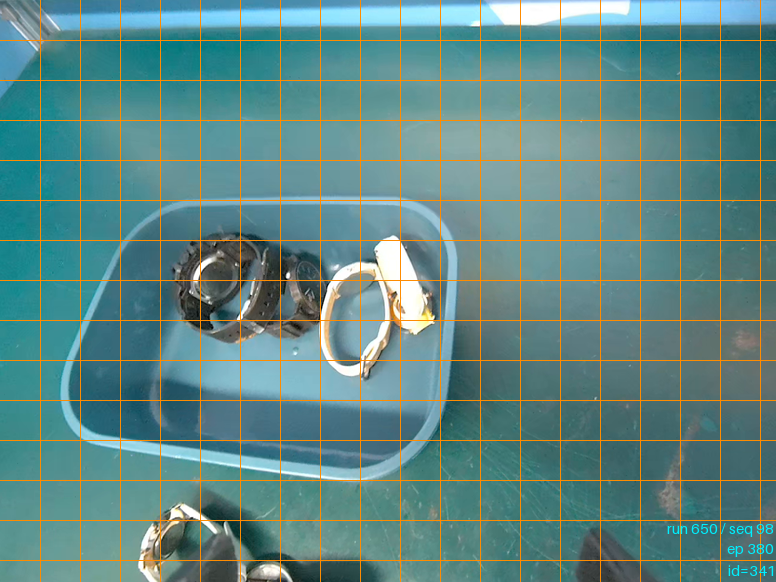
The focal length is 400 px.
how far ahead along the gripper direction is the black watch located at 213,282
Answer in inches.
I'd say 8.9in.

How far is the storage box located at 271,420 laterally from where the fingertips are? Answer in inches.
Just about 3.6in left.

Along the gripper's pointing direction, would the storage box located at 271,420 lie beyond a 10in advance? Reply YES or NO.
NO

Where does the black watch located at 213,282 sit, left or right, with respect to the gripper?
Going by the photo, left.

